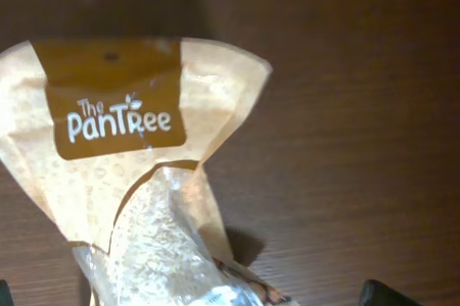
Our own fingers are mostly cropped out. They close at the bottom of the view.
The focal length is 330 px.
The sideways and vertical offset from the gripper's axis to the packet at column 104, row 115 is 4.2 cm left and 3.1 cm up.
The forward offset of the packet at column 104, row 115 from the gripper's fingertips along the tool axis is 8.7 cm.
